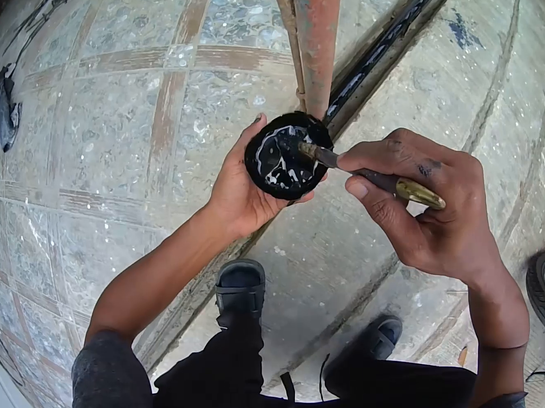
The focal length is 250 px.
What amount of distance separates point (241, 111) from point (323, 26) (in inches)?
14.66

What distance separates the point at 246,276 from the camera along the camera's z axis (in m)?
0.531

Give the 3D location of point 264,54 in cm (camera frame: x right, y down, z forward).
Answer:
(-2.1, -35.9, 52.9)

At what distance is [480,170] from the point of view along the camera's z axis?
113 mm

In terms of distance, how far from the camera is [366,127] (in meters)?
0.555

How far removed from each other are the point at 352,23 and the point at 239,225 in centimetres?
60.5

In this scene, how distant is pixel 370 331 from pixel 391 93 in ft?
2.087

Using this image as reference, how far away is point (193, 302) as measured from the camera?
689 millimetres

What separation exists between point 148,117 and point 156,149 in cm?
8.4

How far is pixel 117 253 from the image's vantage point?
0.582 metres

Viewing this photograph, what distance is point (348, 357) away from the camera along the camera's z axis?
2.013ft

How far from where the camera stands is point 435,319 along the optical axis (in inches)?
23.07

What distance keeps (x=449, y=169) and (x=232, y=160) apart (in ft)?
0.656

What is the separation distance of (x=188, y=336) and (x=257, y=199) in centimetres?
50.6

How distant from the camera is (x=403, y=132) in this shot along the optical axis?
13.8cm

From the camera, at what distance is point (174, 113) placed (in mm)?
538

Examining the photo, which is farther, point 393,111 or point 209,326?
point 209,326

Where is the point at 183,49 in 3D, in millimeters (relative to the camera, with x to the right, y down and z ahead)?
(-221, -385, 513)

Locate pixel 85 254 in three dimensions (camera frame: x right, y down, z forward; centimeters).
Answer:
(-54.5, 14.3, 57.6)
